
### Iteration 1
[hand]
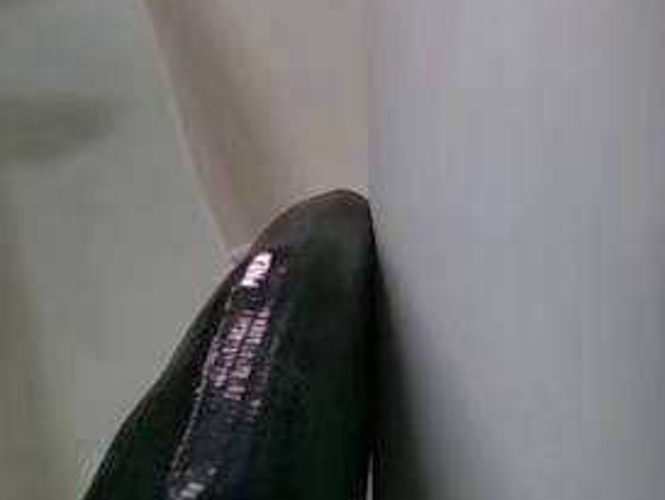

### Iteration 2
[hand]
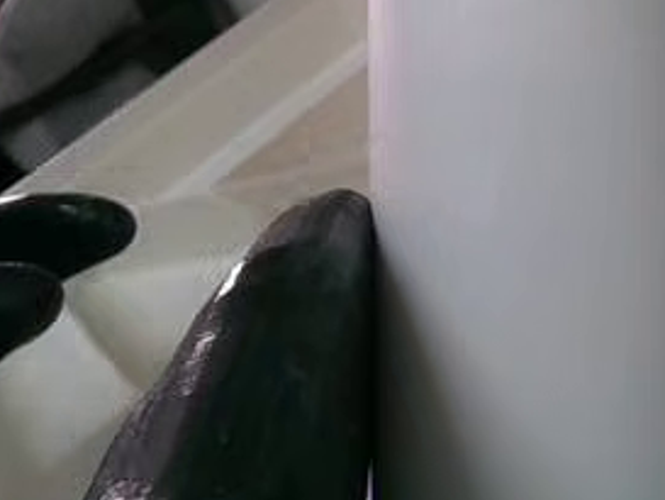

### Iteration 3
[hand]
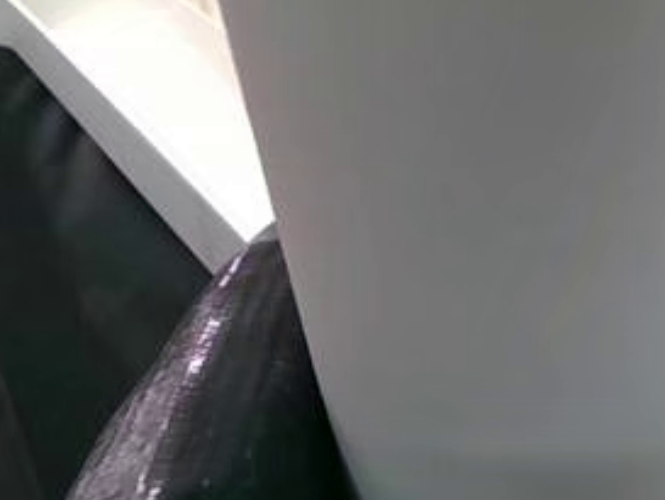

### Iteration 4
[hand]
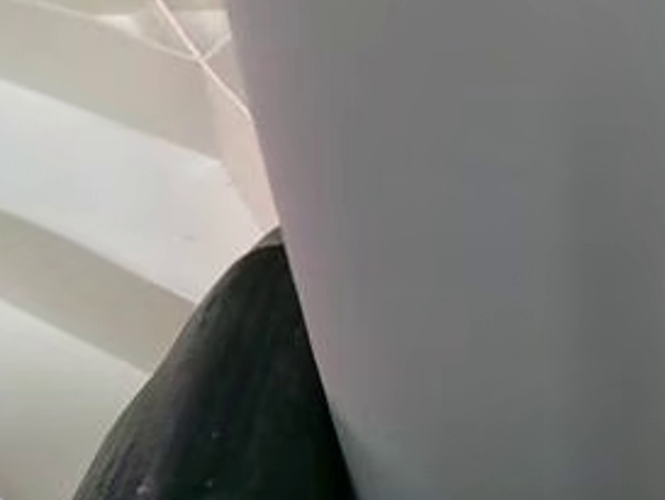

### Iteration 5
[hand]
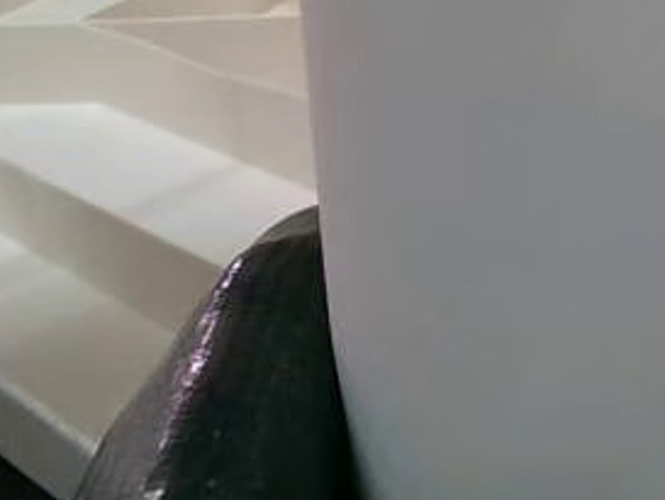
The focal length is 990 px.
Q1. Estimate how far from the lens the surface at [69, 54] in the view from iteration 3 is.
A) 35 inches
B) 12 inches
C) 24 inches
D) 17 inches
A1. B

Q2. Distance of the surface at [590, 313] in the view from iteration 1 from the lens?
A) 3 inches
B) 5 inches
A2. A

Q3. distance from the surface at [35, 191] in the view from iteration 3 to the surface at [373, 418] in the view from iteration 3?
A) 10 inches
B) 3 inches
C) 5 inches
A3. A

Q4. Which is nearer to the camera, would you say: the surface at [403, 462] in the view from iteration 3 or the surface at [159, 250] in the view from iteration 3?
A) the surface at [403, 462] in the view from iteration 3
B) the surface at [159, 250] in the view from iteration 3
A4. A

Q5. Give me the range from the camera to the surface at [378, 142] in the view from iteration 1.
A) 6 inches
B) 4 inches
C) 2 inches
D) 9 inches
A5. B

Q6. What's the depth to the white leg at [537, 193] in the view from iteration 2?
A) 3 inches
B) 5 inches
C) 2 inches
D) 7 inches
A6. A

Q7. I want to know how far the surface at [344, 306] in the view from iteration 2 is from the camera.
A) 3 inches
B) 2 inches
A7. A

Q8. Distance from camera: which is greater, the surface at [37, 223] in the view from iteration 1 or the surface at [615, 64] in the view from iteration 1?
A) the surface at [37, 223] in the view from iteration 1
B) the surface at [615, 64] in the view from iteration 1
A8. A

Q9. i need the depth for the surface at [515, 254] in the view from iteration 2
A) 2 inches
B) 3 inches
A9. B

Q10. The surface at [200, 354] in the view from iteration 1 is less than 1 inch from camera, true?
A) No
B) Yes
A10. A

